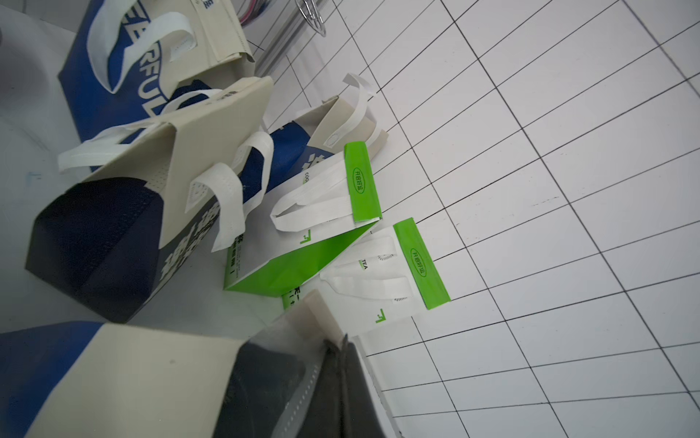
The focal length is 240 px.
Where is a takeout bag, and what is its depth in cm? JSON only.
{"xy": [322, 208], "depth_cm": 29.2}
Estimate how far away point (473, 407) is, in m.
0.467
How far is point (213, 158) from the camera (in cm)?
16.8
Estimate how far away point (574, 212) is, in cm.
37.3
